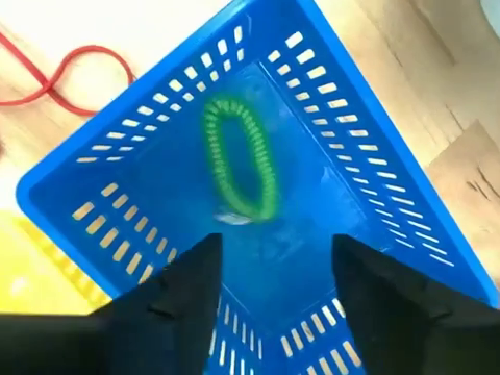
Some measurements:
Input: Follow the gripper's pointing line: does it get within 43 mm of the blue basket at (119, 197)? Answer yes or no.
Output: No
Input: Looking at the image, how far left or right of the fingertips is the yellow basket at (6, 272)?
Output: Left by 101 mm
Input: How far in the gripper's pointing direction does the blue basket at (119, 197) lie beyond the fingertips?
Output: 47 mm
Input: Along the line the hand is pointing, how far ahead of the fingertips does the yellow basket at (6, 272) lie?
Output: 11 mm
